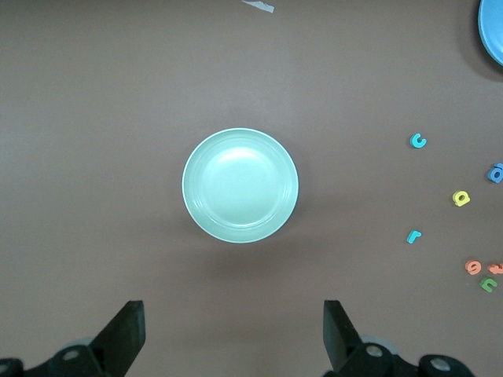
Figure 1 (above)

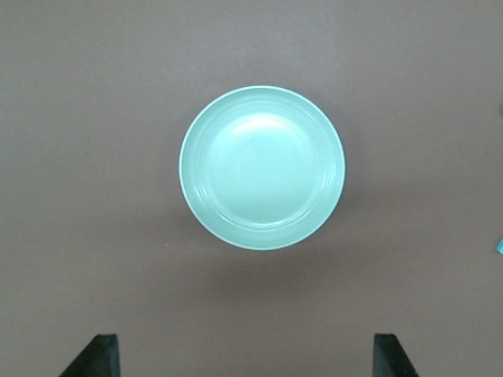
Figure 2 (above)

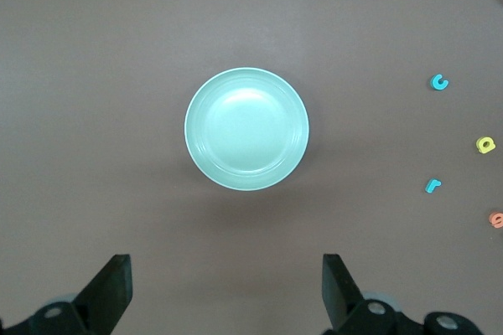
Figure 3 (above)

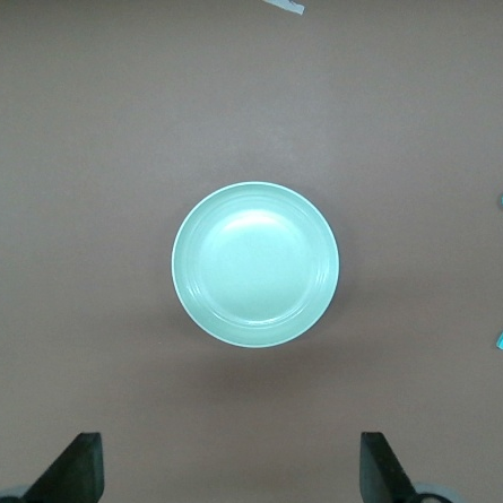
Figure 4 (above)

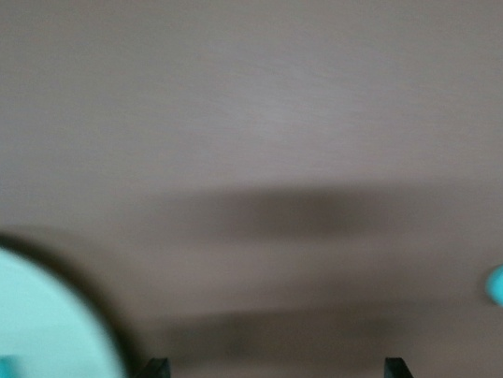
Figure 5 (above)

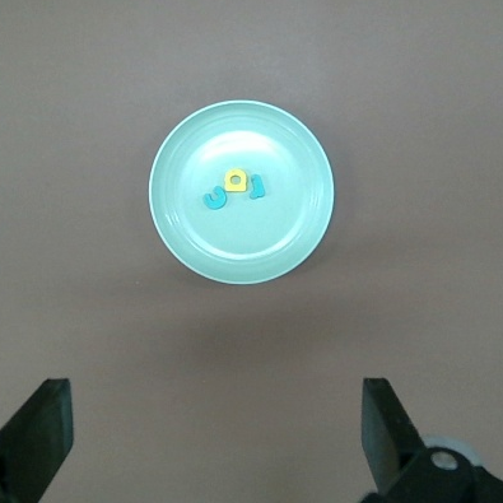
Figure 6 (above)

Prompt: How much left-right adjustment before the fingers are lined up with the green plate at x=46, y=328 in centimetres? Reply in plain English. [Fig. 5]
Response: In the left-right direction, the green plate at x=46, y=328 is displaced from the claw by 13.6 cm left.

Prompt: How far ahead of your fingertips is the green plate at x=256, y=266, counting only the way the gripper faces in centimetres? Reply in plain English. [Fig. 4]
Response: Ignoring sideways offset, the green plate at x=256, y=266 is ahead of the fingertips along the gripper's axis by 37.5 cm.

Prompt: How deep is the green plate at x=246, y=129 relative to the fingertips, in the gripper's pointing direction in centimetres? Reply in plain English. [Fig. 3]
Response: The gripper's remaining advance to be level with the green plate at x=246, y=129 is 37.4 cm.

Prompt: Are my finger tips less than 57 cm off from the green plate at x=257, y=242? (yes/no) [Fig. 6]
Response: yes

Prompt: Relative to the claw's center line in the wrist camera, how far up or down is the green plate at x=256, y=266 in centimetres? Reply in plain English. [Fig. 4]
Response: The up/down offset of the green plate at x=256, y=266 from the tool axis, in the tool frame, is 4.2 cm up.

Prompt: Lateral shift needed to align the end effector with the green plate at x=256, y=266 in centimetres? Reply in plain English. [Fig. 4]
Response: Centering the tool tip on the green plate at x=256, y=266 calls for a sideways translation of 0.6 cm right.

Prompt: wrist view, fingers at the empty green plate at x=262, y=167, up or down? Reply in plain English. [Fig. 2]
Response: To be aimed dead at the empty green plate at x=262, y=167, I should move in my camera view up.

